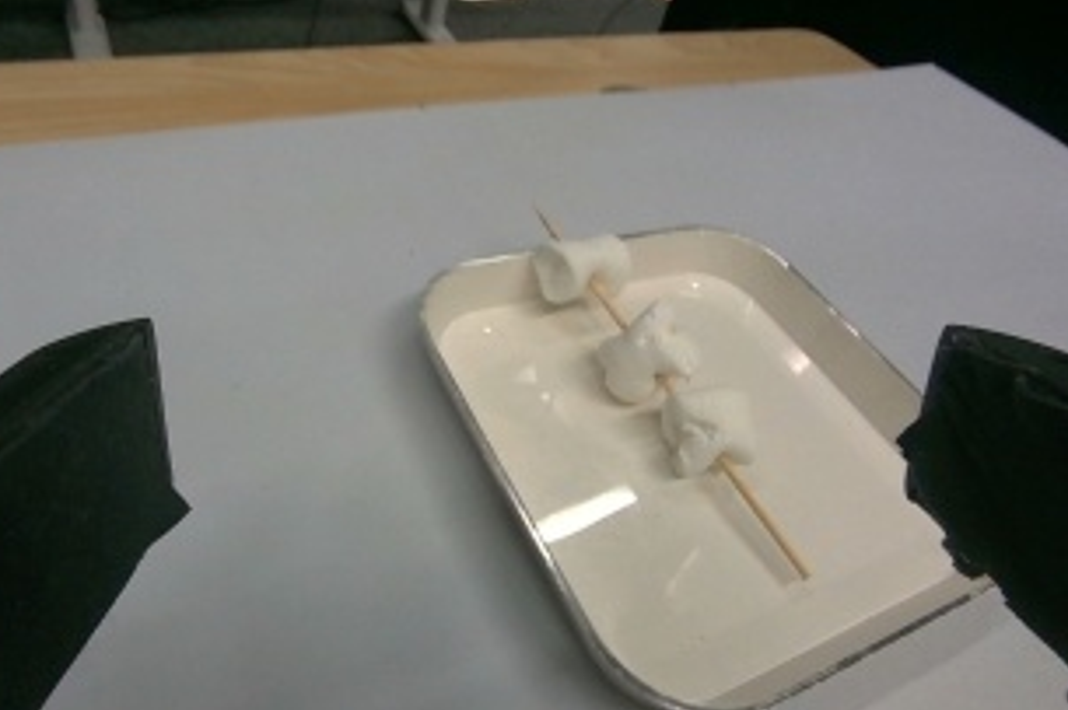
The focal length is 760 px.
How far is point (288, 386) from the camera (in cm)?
22.5
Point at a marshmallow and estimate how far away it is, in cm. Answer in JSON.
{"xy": [705, 414], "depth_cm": 22.5}
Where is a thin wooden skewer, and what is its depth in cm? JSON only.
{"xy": [597, 288], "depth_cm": 27.2}
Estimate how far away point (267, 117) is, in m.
0.357
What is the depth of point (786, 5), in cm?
115.6
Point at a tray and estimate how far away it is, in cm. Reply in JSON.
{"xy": [709, 631], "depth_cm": 19.3}
